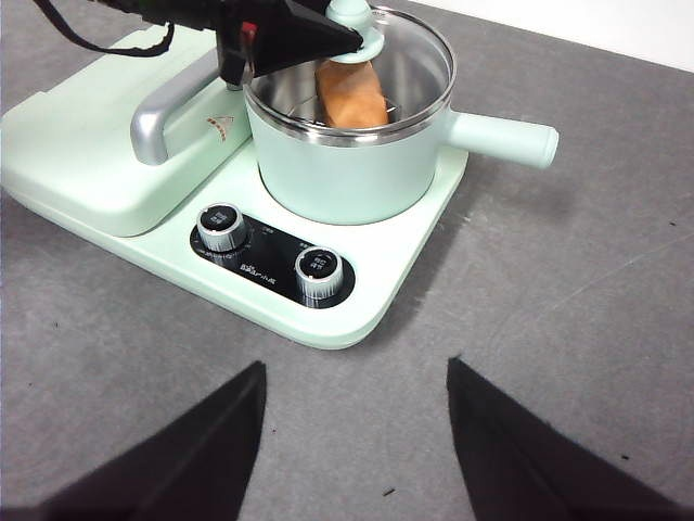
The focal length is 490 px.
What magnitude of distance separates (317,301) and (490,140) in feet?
0.573

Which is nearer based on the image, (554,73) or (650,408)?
(650,408)

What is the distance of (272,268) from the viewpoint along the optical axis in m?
0.357

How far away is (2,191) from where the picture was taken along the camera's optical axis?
0.475 metres

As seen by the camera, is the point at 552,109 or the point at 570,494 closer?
the point at 570,494

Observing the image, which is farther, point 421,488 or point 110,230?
point 110,230

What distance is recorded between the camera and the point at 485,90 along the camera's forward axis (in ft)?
1.962

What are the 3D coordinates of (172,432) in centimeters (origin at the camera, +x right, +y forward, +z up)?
(-3.2, 8.7, -3.1)

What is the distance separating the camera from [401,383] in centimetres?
36.6

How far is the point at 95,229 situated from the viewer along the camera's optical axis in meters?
0.373

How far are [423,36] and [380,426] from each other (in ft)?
0.939

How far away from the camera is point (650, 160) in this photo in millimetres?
526

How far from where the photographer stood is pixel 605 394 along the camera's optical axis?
1.196 ft

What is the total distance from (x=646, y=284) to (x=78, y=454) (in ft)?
1.515

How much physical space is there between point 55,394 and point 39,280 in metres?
0.111

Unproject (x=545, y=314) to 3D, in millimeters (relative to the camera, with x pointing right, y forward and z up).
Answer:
(158, 406, -46)

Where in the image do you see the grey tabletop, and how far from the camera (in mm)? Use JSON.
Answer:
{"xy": [587, 327], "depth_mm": 399}

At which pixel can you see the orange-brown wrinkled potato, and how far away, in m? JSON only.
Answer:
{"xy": [350, 96], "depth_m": 0.356}

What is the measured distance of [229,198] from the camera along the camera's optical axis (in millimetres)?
402
